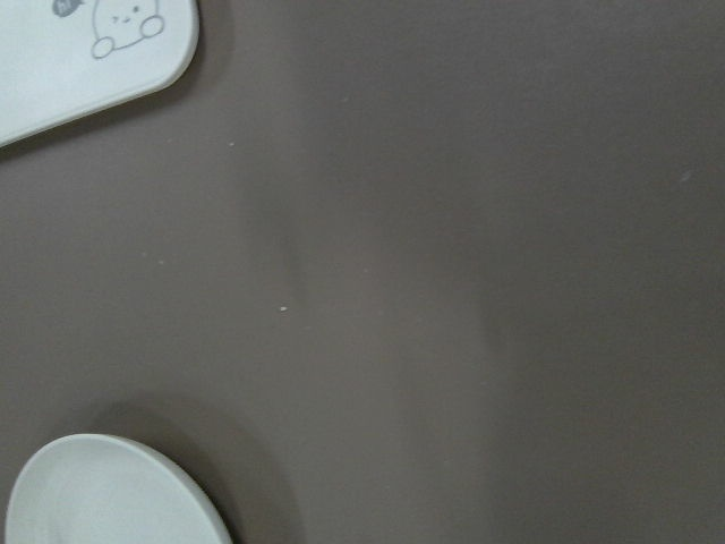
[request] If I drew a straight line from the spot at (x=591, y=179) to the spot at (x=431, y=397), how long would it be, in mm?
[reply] 132 mm
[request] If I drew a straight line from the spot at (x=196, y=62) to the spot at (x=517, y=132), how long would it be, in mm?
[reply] 189 mm
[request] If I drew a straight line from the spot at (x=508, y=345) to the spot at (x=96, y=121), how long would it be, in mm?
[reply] 288 mm
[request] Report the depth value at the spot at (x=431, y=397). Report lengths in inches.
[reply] 10.7 in
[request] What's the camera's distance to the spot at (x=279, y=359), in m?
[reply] 0.305 m
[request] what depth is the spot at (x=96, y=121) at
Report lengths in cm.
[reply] 33.7 cm
